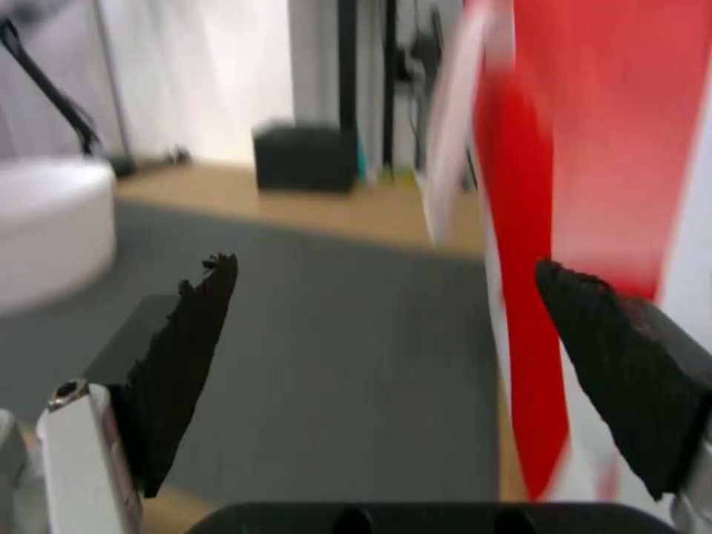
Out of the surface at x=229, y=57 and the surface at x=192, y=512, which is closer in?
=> The surface at x=192, y=512 is nearer.
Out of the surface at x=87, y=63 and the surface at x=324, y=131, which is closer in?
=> The surface at x=324, y=131 is nearer.
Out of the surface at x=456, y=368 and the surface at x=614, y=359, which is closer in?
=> The surface at x=614, y=359 is nearer.
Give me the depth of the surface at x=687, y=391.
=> I'd say 2.9 in.
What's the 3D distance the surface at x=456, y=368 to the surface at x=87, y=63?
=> Roughly 43.2 in.
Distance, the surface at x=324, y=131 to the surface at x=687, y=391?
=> Approximately 29.3 in.
